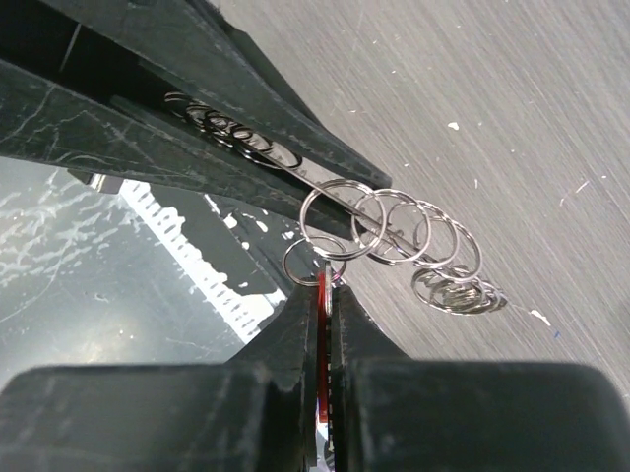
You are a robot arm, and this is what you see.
Tell me the distance from the camera to point 12,102. Answer in cm.
It's roughly 8.5 centimetres from the lens.
Find the distance between point 542,119 and the camera. Answer in cm.
43.0 centimetres.
Tell me if the bench located at 563,118 is beyond 22 centimetres from the camera.
yes
Could you estimate how far point 486,55 is from the camera, in cm?
About 42.4 centimetres from the camera.
What's the range from the camera to point 259,261, in cm?
Roughly 46.6 centimetres.
Give me the range from the camera to point 536,356. Answer in cm.
46.7 centimetres from the camera.
